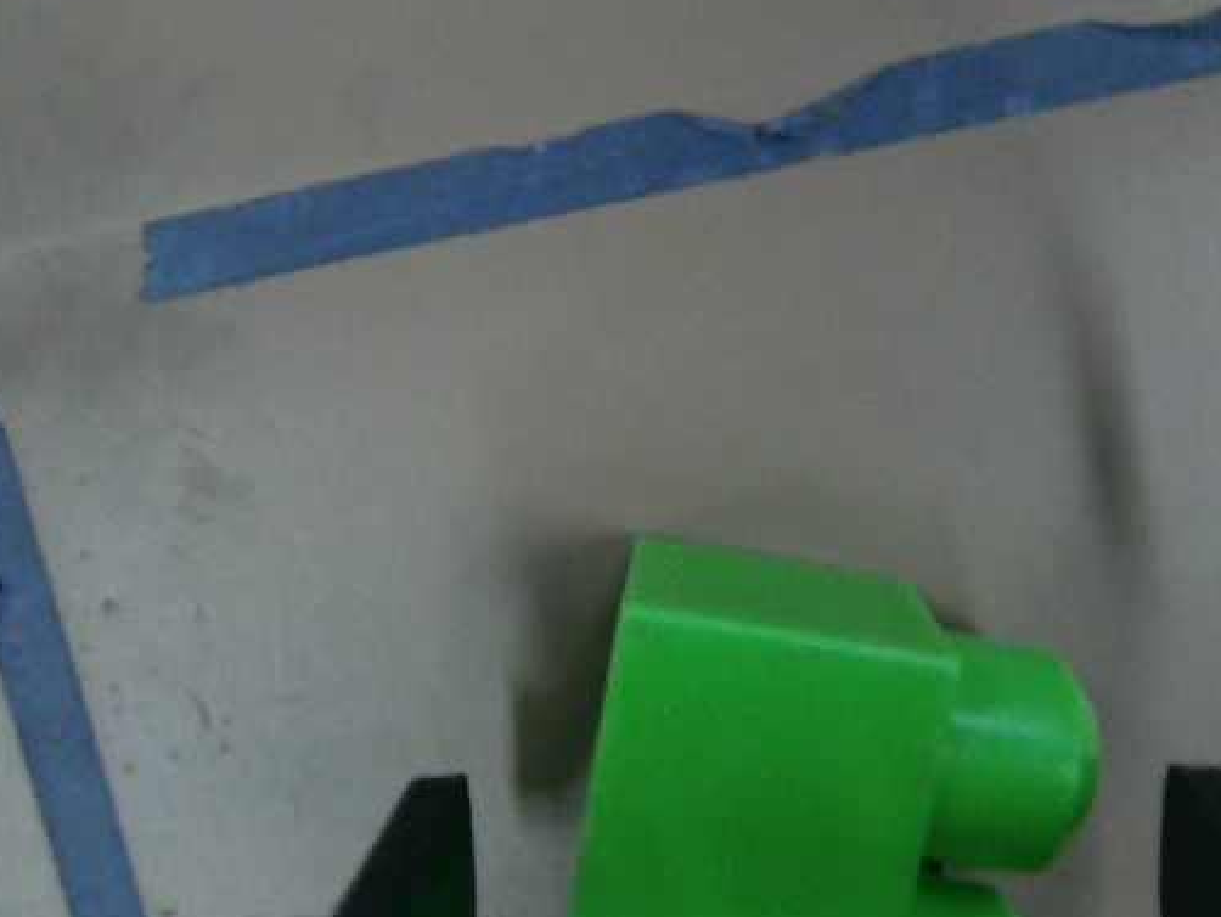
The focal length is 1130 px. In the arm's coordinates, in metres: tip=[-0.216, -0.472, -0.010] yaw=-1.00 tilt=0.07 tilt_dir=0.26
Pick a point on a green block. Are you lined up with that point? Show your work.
Green block: at (796, 782)
Spot straight below the gripper: (810, 796)
Error right in the picture ≈ -0.004 m
Error up in the picture ≈ 0.017 m
Picture right, in the arm's axes = (cos(yaw), sin(yaw)) = (cos(-1.00), sin(-1.00)) = (0.540, -0.841)
Picture up, in the arm's axes = (-sin(yaw), cos(yaw)) = (0.841, 0.540)
Move = error right × picture right + error up × picture up = -0.004 × (0.540, -0.841) + 0.017 × (0.841, 0.540) = (0.012, 0.013) m
Target = tip + move = (-0.216, -0.472) + (0.012, 0.013) = (-0.204, -0.459) m
Length of the move = √(0.012² + 0.013²) = 0.018 m
Lined up (within 0.02 m)? 0.018 < 0.02, so yes
